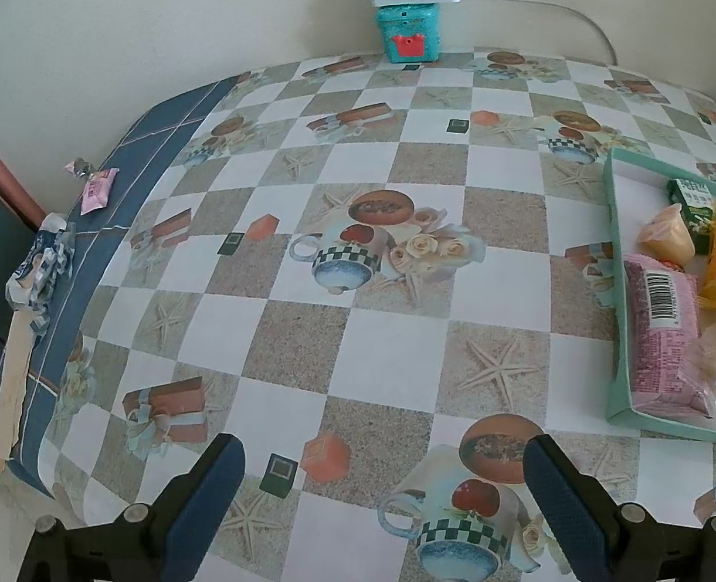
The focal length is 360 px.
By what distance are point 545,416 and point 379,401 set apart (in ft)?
0.326

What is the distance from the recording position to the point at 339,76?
443 mm

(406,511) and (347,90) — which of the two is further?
(347,90)

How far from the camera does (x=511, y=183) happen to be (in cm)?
27.1

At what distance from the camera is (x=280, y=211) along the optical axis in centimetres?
31.2

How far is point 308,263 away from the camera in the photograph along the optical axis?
0.272 metres

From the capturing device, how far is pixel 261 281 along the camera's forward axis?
27.5cm

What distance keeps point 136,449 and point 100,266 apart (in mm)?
247

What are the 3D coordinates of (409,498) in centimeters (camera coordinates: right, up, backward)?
(2.7, -11.2, -17.1)

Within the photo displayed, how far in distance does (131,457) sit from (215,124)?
439 mm

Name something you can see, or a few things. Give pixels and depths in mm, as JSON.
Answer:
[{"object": "bench", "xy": [289, 346], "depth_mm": 239}]

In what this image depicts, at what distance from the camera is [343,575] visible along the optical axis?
0.153 metres

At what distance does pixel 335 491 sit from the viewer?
18.1cm

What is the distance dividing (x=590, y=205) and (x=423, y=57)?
0.322m

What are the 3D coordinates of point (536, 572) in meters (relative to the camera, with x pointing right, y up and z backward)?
(0.094, -0.146, -0.129)

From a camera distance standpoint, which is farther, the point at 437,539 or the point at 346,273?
the point at 346,273

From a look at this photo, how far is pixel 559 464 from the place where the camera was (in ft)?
0.252

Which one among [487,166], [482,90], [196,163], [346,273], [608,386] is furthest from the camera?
[196,163]
